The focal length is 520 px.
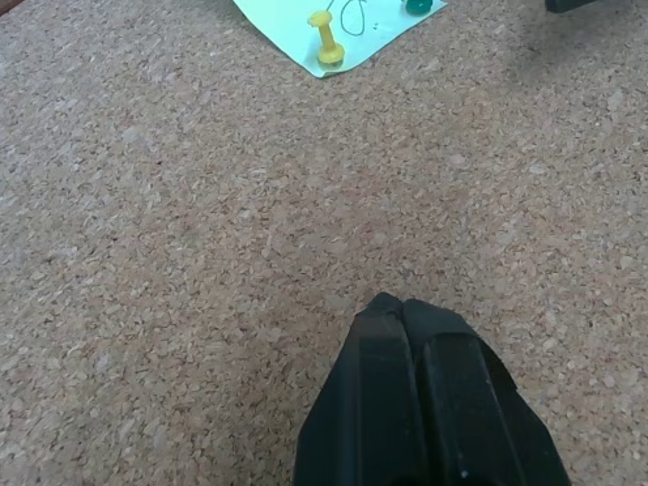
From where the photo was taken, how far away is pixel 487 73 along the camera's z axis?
144 mm

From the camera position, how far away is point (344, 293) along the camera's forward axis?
0.112 meters

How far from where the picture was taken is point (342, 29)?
0.531 feet

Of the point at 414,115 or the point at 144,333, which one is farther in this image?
the point at 414,115

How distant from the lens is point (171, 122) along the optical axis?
0.487 feet

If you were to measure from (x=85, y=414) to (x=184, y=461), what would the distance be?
0.95 inches

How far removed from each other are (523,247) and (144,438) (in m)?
0.089

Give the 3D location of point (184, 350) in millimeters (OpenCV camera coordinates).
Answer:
(-29, 23, 110)

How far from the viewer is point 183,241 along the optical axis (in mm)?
125

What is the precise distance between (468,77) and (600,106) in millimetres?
36

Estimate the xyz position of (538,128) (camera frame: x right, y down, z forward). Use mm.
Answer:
(56, -30, 131)

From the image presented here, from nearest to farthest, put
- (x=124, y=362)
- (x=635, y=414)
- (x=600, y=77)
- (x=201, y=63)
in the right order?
(x=635, y=414) → (x=124, y=362) → (x=600, y=77) → (x=201, y=63)

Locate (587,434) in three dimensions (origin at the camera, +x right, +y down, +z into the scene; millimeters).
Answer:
(49, 36, 90)

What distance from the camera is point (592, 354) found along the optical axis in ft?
0.319

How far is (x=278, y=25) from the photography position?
6.56 inches

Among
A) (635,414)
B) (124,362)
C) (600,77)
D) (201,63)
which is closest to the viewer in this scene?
(635,414)

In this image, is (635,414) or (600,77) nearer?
(635,414)

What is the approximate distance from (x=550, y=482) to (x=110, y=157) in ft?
0.433

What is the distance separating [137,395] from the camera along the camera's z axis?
0.106m

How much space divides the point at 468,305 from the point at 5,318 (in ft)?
0.342

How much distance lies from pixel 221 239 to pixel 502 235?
66 millimetres

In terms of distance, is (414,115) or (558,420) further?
(414,115)

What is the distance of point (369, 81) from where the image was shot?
148 millimetres
